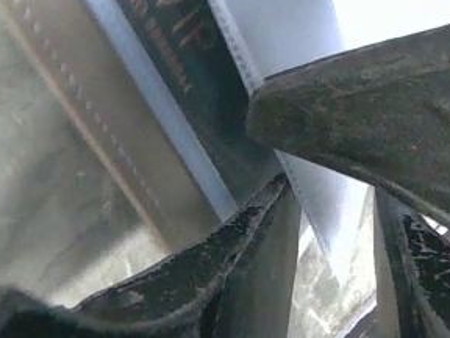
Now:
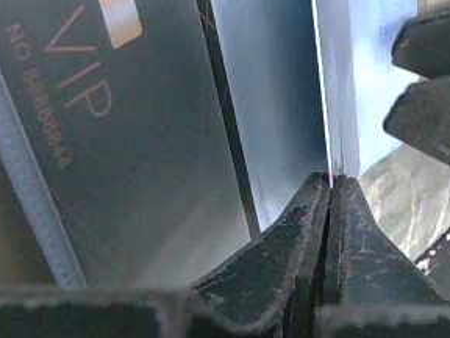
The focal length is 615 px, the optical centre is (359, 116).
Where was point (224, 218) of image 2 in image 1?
hidden
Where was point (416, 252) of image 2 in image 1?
out of view
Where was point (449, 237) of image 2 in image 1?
out of view
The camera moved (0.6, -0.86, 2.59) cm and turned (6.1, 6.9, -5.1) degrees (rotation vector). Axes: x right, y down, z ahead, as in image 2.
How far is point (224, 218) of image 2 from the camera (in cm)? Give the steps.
In image 1: hidden, so can't triangulate
Estimated depth ≈ 14.3 cm
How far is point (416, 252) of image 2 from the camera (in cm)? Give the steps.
In image 1: out of view, so can't triangulate
Estimated depth ≈ 25.6 cm
